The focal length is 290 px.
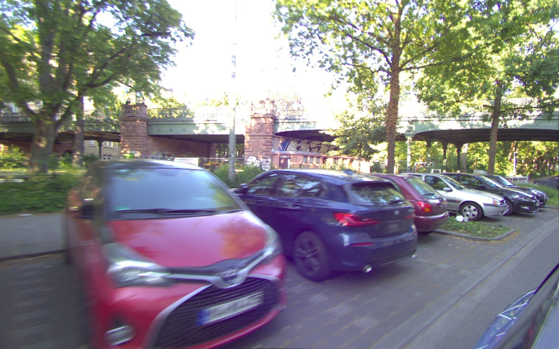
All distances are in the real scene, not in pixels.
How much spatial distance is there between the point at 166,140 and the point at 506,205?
33.9 metres

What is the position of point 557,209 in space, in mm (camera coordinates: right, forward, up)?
(11519, 11826, -1505)

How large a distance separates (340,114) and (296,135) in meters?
13.1

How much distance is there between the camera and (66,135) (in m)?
39.3

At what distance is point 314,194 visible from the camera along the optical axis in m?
4.12

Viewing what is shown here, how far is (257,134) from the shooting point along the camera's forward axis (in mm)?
28682

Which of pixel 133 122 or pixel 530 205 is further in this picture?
pixel 133 122

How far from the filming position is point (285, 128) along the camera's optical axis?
2922 cm

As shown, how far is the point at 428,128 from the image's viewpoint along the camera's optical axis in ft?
85.3

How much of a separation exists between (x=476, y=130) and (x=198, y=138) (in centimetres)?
3182

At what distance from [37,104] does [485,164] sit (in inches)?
1928

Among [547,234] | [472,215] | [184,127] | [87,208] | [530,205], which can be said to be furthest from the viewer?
[184,127]

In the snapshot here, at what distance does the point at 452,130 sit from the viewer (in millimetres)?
28590

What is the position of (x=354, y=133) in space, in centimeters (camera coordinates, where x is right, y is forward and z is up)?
(529, 1952, 242)

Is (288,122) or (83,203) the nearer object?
(83,203)

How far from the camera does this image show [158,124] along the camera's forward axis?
108 feet

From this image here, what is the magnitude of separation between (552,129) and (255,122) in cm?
2758

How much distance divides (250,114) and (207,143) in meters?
14.9

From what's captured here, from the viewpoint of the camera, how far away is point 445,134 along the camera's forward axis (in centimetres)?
3181

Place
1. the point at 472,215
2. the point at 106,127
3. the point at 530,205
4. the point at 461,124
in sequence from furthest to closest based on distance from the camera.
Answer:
the point at 106,127 → the point at 461,124 → the point at 530,205 → the point at 472,215

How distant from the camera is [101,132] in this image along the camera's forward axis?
36.0 m

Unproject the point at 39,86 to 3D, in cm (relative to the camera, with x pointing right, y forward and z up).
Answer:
(-914, 1119, 316)

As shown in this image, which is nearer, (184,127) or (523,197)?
(523,197)
